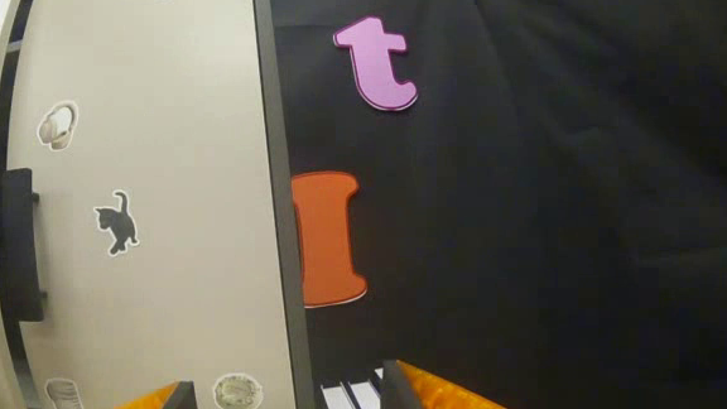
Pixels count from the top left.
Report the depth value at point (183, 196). About 296 mm from the camera.
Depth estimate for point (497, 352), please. Close to 871 mm.
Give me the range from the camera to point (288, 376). 306 mm.
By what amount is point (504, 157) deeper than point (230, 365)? About 606 mm.
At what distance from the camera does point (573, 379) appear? About 845 mm.
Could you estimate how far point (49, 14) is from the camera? Depth: 275 mm.
